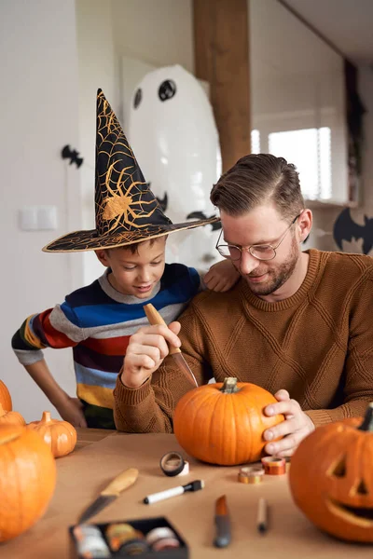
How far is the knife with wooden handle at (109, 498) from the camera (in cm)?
94.8
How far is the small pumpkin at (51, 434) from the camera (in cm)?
120.0
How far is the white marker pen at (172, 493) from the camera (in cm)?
93.4
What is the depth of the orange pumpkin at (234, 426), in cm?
110.8
